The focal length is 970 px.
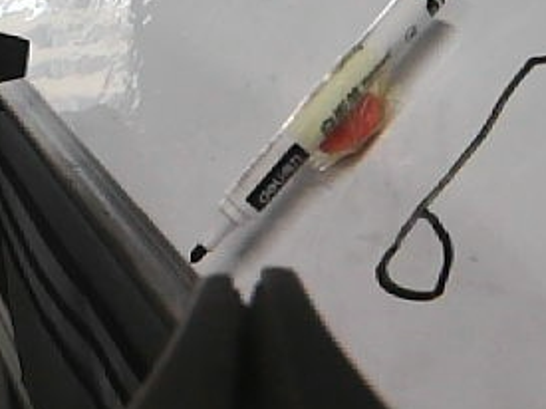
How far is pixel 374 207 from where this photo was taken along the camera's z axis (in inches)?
13.83

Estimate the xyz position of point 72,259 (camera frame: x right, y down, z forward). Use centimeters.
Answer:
(-10.2, 2.7, 49.8)

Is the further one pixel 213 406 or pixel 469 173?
pixel 469 173

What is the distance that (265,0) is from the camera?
461 mm

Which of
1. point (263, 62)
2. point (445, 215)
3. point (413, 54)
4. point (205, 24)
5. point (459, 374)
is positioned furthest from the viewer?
point (205, 24)

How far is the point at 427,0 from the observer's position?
37.8 cm

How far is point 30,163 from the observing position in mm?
542

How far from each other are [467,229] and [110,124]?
0.231 meters

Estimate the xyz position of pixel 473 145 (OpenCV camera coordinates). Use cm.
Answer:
(6.9, -2.0, 33.7)

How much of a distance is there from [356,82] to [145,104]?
0.471 feet

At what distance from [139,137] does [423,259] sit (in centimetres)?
19.0

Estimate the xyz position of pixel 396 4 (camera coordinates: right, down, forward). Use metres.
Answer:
(0.049, -0.079, 0.382)

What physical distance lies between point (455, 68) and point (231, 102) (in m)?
0.116

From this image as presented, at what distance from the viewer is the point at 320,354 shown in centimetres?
9.3

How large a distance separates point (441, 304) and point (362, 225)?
0.160ft

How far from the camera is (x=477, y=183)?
12.90 inches

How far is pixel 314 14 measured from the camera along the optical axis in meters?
0.430

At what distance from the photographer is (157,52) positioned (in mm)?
501

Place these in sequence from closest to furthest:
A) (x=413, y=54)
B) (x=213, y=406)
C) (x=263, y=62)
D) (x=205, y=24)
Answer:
(x=213, y=406) → (x=413, y=54) → (x=263, y=62) → (x=205, y=24)

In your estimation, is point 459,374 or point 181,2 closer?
point 459,374

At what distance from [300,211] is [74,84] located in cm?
22.1

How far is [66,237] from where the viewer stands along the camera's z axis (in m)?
0.498

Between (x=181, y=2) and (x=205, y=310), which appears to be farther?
(x=181, y=2)
